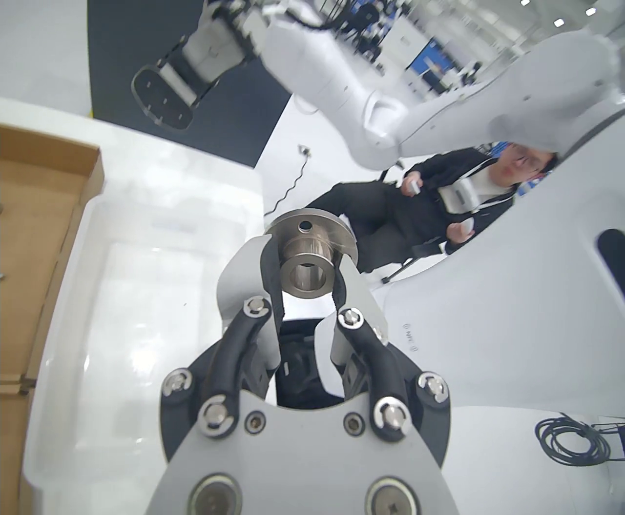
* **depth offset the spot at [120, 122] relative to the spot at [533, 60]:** 28.5 inches
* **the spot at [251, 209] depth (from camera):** 20.5 inches
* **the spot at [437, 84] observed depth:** 184.3 inches
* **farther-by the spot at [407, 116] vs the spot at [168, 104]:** 7.2 inches
